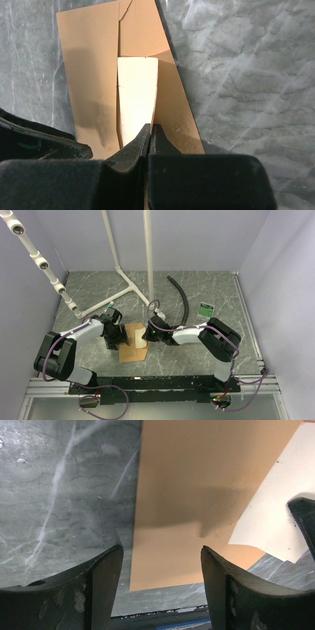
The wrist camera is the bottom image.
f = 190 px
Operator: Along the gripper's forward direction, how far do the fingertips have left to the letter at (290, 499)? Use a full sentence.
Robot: Moving straight along its axis, the tool tip reaches the level of the letter at (290, 499) after 32 mm.
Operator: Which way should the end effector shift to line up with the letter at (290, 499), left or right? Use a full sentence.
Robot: To grasp the letter at (290, 499), the jaws have to slide right.
